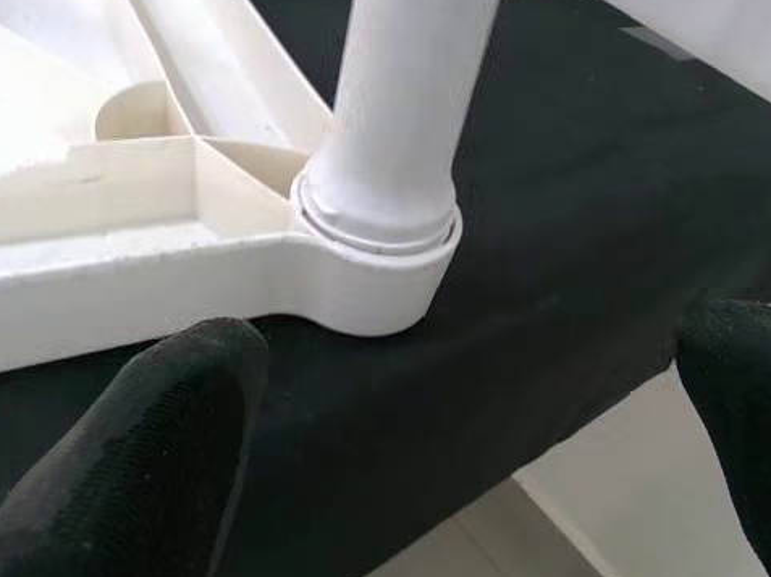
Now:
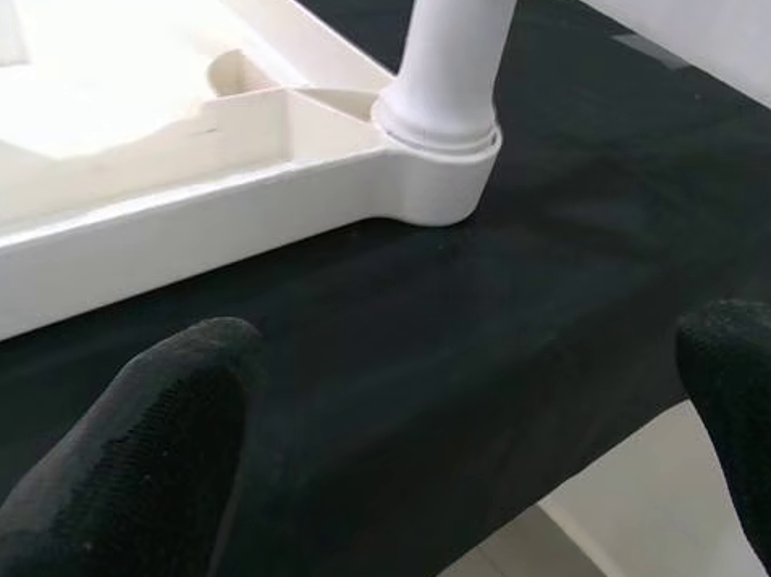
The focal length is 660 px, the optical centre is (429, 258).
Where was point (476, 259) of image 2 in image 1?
hidden
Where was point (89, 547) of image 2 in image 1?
on the gripper
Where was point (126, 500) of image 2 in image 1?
on the gripper
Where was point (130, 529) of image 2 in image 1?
on the gripper
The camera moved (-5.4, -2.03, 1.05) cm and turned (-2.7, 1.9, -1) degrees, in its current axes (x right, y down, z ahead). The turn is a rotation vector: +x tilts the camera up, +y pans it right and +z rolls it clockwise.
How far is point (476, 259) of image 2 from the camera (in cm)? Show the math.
Same point in image 1: hidden, so can't triangulate
Estimated depth ≈ 27.8 cm
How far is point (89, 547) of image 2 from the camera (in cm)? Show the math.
Same point in image 1: it moves with the camera, so can't triangulate
Estimated depth ≈ 5.8 cm
